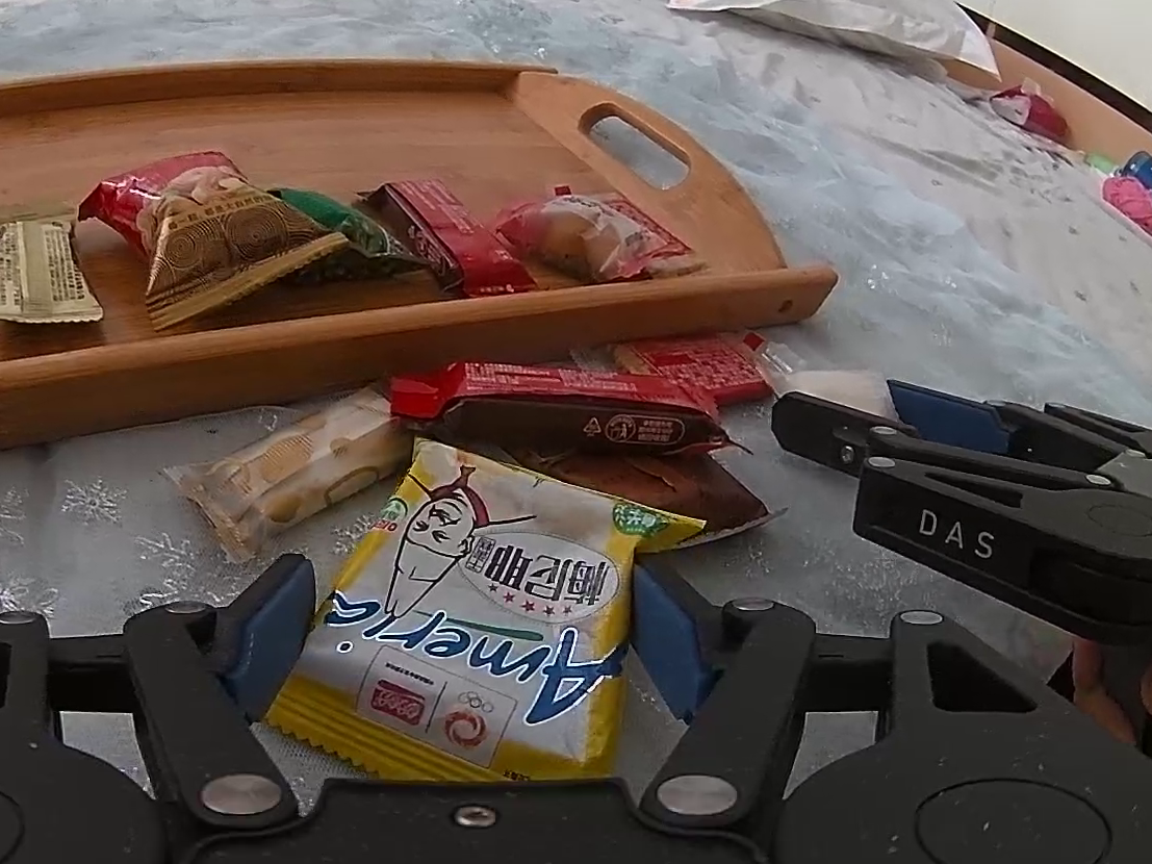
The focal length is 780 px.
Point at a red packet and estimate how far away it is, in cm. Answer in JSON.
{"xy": [718, 366], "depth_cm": 26.6}
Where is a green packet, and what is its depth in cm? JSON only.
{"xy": [372, 253], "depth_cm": 25.4}
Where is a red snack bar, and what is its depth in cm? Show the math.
Location: (464, 404)
Endpoints: (390, 399), (720, 422)
Size in the image = sqrt((720 - 390)^2 + (422 - 399)^2) = 331 px
Real size: about 9.1 cm
Distance from the camera = focal length * real size / size in the image = 780 * 9.1 / 331 = 21.4 cm
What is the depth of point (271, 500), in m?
0.179
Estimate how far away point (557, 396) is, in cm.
20.6
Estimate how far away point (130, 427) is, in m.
0.201
